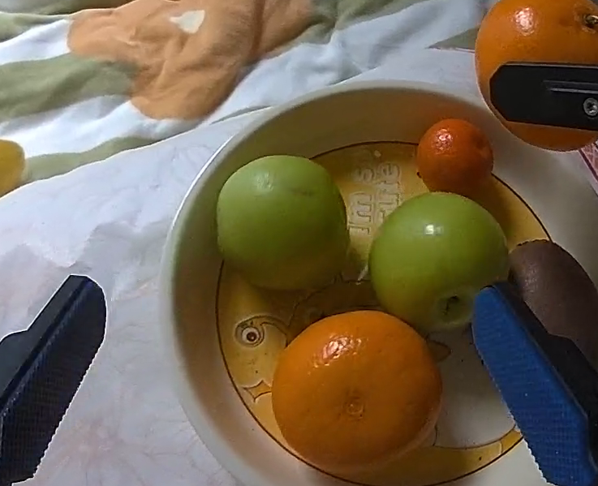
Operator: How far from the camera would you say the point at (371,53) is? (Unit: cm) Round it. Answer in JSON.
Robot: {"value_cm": 50}
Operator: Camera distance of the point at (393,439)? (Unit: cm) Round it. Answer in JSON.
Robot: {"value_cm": 15}
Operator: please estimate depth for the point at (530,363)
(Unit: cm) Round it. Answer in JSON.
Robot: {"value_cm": 9}
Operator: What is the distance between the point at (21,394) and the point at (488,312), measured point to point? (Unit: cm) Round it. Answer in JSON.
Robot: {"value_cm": 10}
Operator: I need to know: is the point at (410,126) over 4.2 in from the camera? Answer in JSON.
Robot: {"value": true}
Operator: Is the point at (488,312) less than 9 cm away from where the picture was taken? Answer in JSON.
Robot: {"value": false}
